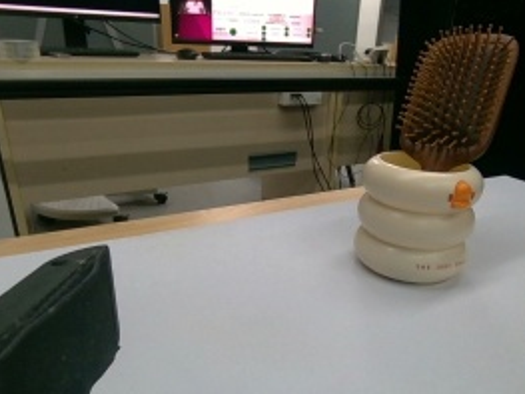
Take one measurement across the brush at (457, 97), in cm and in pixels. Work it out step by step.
Physical size: about 8.0 cm
Endpoints: (411, 83), (499, 110)
Size in pixels = sqrt((499 - 411)^2 + (110 - 83)^2) = 92 px
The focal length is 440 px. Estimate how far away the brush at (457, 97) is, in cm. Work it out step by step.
Distance from the camera = focal length * physical size / size in pixels = 440 * 8.0 / 92 = 38.3 cm
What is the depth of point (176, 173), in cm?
154.1
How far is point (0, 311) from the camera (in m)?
0.065
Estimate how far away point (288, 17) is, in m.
1.779
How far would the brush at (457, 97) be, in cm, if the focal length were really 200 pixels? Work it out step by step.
Distance from the camera = focal length * physical size / size in pixels = 200 * 8.0 / 92 = 17.4 cm
